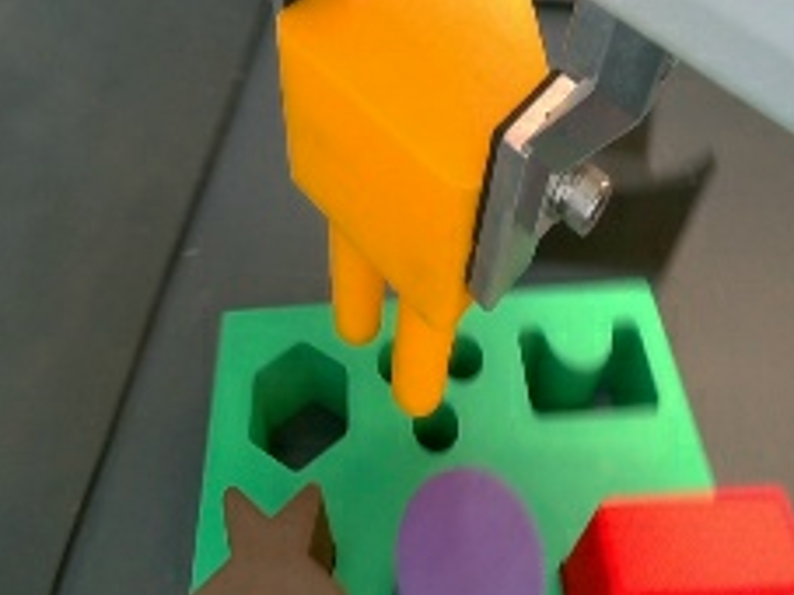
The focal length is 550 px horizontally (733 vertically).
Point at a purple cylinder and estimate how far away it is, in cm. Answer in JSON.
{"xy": [463, 582], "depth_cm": 17.9}
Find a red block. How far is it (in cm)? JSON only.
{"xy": [683, 568], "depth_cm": 17.6}
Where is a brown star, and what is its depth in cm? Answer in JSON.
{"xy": [267, 582], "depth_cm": 18.2}
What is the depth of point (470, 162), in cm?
11.3
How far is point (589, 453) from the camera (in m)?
0.249
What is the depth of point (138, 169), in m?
0.370
